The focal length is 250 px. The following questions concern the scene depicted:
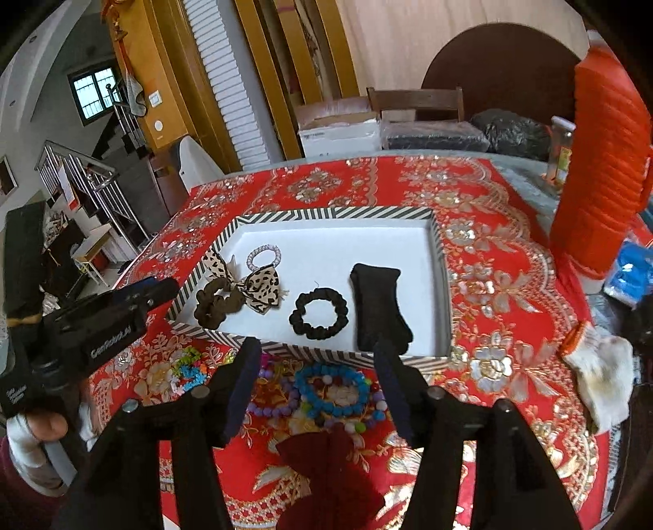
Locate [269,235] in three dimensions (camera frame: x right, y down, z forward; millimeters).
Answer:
(-76, -72, 413)

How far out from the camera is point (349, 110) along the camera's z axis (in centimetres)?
87.5

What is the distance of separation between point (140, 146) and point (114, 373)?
3949 millimetres

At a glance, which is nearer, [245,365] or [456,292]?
[245,365]

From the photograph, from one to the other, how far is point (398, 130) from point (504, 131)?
1.221 ft

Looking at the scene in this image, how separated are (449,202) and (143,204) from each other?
9.994 feet

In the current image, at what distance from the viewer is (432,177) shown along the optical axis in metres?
0.453

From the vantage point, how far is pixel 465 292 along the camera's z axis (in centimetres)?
25.2

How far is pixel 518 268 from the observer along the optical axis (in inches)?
9.83

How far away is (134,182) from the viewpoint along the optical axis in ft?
7.976

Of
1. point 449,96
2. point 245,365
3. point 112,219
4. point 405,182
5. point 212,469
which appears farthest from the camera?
point 112,219

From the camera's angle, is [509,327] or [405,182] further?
[405,182]

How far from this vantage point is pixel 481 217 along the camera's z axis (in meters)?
0.333

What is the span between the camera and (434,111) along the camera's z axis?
83.1cm

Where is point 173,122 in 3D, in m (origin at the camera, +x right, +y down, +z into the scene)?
(-0.756, -0.836, 0.983)

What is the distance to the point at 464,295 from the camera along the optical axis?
0.250m

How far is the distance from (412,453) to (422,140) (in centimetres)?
73.2

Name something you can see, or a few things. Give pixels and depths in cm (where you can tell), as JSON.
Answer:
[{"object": "brown scrunchie", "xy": [241, 292], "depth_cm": 30.5}, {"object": "tall orange ribbed container", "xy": [600, 163]}, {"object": "blue bead bracelet", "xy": [333, 385]}, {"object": "black pouch", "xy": [378, 306], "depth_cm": 22.2}, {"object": "dark red pouch", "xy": [331, 469], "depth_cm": 15.8}, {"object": "white glove", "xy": [600, 375]}]
